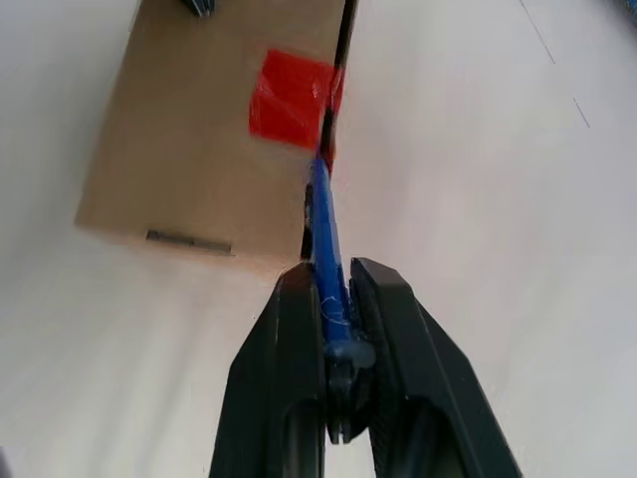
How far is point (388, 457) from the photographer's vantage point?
0.206 feet

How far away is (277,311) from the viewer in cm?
7.1

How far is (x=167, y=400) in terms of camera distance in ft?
0.666

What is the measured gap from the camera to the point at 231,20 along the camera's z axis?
0.170 meters

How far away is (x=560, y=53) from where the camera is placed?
0.889ft

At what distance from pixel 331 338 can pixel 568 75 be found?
0.976 ft

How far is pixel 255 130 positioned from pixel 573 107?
0.234 metres

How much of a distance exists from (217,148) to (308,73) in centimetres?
5.3

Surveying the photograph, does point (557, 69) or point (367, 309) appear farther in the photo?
point (557, 69)

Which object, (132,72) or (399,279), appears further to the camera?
(132,72)

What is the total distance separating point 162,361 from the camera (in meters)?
0.204

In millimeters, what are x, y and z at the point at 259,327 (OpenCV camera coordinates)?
(-9, 16, 71)

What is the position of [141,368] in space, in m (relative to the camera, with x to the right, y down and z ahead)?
(-0.087, 0.067, 0.203)

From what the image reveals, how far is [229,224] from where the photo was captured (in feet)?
0.519

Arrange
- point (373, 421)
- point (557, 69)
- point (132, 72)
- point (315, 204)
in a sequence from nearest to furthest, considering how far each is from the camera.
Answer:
1. point (373, 421)
2. point (315, 204)
3. point (132, 72)
4. point (557, 69)

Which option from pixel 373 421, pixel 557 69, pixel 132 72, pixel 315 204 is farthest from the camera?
pixel 557 69

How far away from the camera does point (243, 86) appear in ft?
0.549

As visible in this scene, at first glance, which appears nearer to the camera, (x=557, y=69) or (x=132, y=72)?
(x=132, y=72)

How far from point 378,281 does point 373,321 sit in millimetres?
10

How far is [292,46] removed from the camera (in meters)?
0.173

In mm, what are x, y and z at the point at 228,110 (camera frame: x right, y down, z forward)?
(-34, -54, 165)

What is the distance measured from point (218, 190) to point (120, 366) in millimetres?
113
